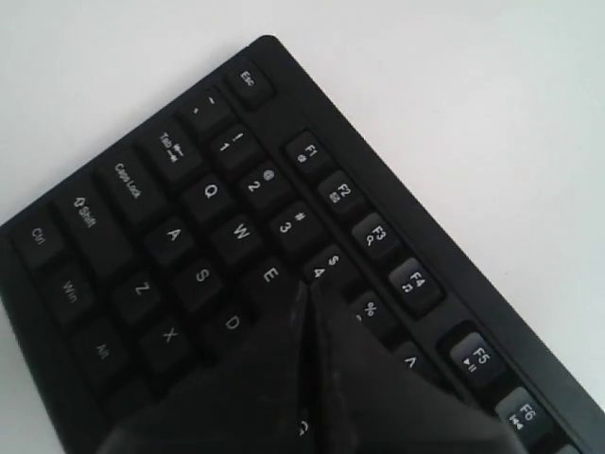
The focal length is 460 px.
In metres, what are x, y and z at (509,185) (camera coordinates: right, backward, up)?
(0.078, -0.176, 0.008)

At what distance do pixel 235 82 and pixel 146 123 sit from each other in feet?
0.122

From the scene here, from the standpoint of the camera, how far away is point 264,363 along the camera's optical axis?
7.6 cm

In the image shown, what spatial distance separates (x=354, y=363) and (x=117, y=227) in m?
0.118

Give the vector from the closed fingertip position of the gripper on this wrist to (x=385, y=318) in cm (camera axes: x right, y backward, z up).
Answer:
(2.5, -2.7, -0.1)

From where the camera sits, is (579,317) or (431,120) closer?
(579,317)

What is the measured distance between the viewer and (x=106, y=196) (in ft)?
0.558

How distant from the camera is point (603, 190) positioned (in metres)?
0.174

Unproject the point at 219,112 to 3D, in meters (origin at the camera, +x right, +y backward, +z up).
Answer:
(-0.030, -0.174, 0.036)

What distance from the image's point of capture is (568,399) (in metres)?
0.137

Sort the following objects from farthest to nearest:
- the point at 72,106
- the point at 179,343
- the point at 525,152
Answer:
the point at 72,106
the point at 525,152
the point at 179,343

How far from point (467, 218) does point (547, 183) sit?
33 millimetres

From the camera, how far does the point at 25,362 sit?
17.4 cm

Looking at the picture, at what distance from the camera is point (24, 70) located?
0.683 ft

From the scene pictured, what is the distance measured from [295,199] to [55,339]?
9.6cm

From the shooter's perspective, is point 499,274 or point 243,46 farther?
point 243,46

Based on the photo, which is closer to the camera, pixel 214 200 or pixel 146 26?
pixel 214 200

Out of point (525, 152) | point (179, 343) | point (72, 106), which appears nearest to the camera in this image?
point (179, 343)

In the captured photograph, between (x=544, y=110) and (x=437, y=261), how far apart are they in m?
0.081

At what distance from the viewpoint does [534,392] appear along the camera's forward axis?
0.138m

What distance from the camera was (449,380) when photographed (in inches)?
5.54

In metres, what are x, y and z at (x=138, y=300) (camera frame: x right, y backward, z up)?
(-0.055, -0.158, -0.031)

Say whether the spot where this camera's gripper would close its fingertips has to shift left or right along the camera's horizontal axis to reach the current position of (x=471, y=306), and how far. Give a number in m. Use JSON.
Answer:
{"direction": "right", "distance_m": 0.052}

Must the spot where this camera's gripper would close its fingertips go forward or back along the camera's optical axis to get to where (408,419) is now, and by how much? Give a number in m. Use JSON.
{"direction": "back", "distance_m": 0.063}

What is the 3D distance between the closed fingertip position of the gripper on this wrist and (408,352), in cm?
4.0

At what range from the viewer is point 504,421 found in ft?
0.443

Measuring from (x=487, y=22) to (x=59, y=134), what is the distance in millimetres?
185
